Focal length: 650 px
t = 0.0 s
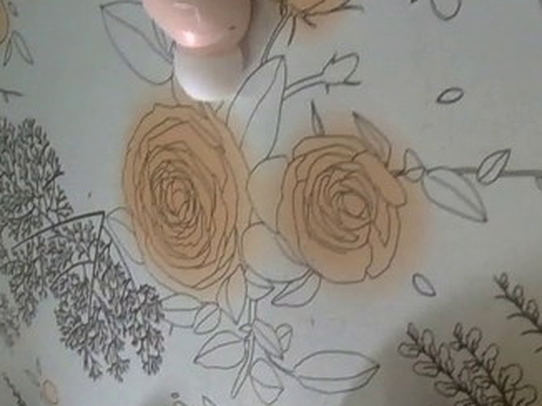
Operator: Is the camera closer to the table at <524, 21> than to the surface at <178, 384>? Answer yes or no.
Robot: yes
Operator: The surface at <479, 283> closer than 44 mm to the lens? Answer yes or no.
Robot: no
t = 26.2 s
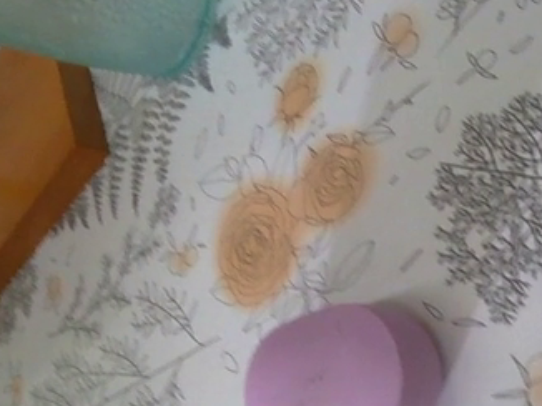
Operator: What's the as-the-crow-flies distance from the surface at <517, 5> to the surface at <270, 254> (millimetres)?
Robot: Close to 114 mm.
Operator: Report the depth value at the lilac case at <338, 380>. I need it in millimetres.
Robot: Depth: 165 mm.
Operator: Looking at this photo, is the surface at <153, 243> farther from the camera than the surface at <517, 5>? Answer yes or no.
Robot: yes
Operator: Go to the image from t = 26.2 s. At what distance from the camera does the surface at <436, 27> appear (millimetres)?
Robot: Depth: 197 mm.
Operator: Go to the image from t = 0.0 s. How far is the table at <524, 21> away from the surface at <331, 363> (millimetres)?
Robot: Close to 67 mm.
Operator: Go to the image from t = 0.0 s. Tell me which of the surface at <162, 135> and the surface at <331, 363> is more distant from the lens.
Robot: The surface at <162, 135> is further.
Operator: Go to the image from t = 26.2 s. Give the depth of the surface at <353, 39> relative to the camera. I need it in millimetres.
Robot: 223 mm, roughly.
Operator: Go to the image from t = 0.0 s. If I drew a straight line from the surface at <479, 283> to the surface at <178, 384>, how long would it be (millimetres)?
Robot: Roughly 83 mm.
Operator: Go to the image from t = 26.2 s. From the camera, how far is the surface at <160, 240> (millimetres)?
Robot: Roughly 286 mm from the viewpoint.
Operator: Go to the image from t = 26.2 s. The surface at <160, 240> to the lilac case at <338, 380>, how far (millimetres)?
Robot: It's about 140 mm.
